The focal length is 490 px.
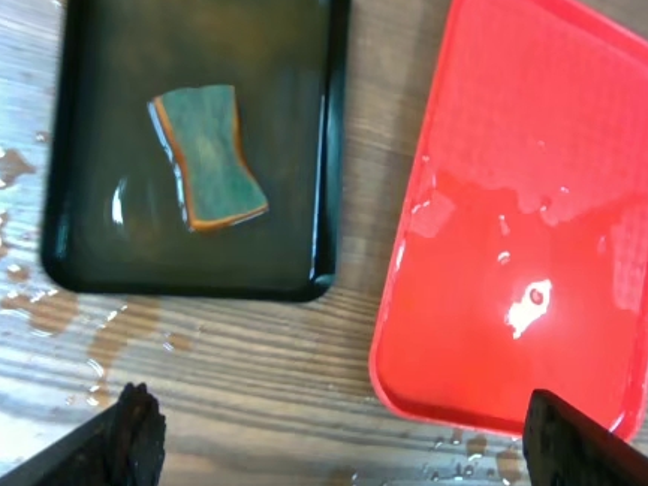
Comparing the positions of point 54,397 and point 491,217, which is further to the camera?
point 491,217

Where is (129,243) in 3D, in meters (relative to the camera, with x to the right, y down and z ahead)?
(-0.132, 0.000, 0.336)

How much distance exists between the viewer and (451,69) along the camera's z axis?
419 mm

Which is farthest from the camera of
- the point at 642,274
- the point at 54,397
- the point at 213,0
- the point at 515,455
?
the point at 642,274

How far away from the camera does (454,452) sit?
1.332 ft

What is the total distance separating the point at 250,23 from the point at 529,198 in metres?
0.282

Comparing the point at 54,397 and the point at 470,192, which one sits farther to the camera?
the point at 470,192

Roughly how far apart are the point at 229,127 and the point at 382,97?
0.137 meters

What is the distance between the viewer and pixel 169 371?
0.344m

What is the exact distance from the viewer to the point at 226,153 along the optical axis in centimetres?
33.4

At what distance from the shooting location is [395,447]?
39.1 centimetres

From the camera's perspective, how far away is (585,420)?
75 millimetres

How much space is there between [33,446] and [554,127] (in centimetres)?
48.9

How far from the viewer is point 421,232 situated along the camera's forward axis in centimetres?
40.4

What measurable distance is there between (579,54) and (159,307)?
17.54 inches

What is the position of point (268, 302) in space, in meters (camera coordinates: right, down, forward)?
(-0.041, 0.045, 0.366)

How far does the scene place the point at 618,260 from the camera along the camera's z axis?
465mm

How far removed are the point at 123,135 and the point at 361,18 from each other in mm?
211

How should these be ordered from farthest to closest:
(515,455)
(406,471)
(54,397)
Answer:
(515,455) → (406,471) → (54,397)

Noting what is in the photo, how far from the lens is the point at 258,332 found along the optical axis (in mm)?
363

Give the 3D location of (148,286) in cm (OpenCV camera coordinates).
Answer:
(-12.0, 3.0, 33.7)

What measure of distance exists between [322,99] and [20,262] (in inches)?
9.45

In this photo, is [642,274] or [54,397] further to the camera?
[642,274]
